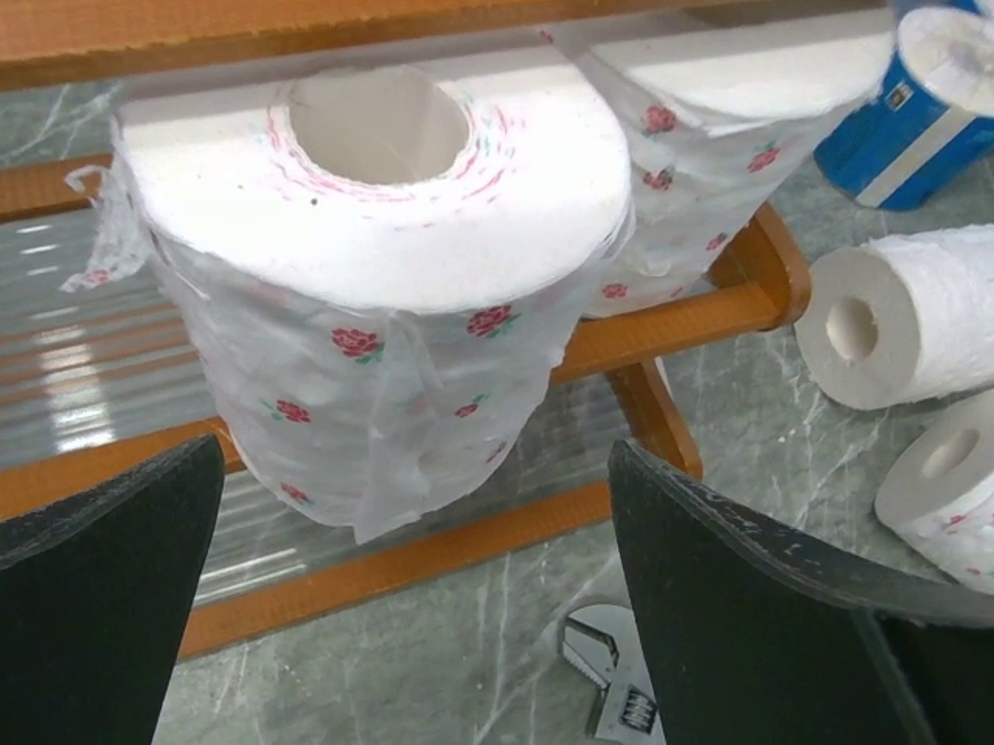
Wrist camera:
Operator: From the wrist camera view, how far is the rose-print roll at (367,197) from the fingertips? A rough figure will do.
Robot: 56 millimeters.
